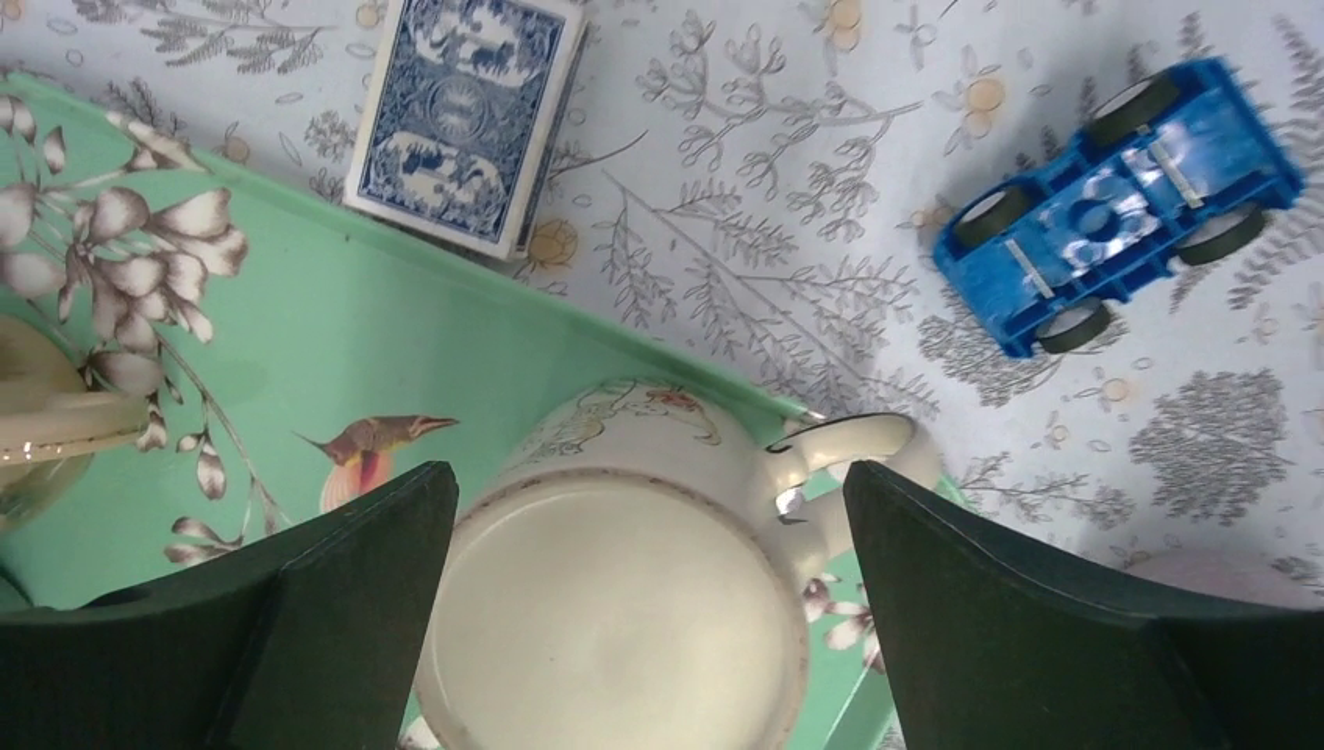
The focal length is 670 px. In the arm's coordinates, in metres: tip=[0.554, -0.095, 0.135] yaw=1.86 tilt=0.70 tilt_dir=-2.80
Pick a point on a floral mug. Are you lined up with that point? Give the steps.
Floral mug: at (622, 539)
Going straight down, the gripper lands at: (659, 443)
Gap right in the picture ~ -0.008 m
Gap up in the picture ~ -0.021 m
Picture right, in the arm's axes = (cos(yaw), sin(yaw)) = (cos(1.86), sin(1.86)) = (-0.285, 0.958)
Picture up, in the arm's axes = (-sin(yaw), cos(yaw)) = (-0.958, -0.285)
Move = gap right * picture right + gap up * picture up = -0.008 * (-0.285, 0.958) + (-0.021) * (-0.958, -0.285) = (0.022, -0.002) m
Target = tip + move = (0.554, -0.095) + (0.022, -0.002) = (0.576, -0.097) m
Length of the move = sqrt(0.022**2 + (-0.002)**2) = 0.022 m
Lined up (within 0.02 m)? 0.022 >= 0.02, so no
